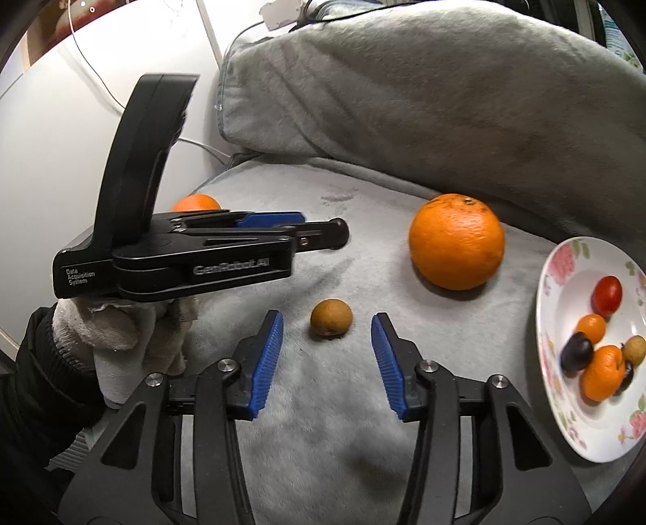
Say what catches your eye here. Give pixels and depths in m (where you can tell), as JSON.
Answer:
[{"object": "large orange", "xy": [457, 241], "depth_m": 0.134}, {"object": "small brown fruit", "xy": [331, 317], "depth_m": 0.153}, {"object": "floral plate", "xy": [565, 408]}]

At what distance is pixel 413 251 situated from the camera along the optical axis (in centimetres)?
16.5

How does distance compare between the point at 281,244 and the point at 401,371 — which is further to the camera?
the point at 281,244

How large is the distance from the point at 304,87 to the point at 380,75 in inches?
4.16

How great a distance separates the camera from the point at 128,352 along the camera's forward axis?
10.1 cm

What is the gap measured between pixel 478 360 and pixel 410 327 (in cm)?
5.2

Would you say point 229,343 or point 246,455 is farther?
point 229,343

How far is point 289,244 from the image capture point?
110mm

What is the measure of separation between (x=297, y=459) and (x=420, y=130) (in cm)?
26.6

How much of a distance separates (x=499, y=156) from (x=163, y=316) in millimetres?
269

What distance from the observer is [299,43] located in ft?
0.665

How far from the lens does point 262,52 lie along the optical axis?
24.4cm

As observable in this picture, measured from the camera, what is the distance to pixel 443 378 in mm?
68

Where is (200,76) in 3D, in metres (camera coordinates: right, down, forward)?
(-0.206, -0.297, 0.298)

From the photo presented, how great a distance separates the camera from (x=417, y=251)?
0.158 m

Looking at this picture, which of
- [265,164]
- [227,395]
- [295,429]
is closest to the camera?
[227,395]

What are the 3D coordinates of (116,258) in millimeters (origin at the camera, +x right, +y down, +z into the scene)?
(-81, 1, 72)

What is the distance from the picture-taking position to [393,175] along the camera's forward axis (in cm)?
26.9
